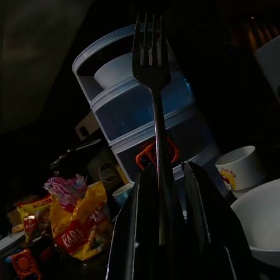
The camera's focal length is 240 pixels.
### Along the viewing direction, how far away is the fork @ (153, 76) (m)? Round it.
approximately 0.15 m

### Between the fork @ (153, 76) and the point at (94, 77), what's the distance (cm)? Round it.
approximately 42 cm

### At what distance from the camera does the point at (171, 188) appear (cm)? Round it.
approximately 10 cm

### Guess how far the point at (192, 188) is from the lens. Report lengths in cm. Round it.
approximately 9 cm

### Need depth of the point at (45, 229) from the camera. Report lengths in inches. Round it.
approximately 37 in

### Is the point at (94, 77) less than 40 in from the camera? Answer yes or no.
yes

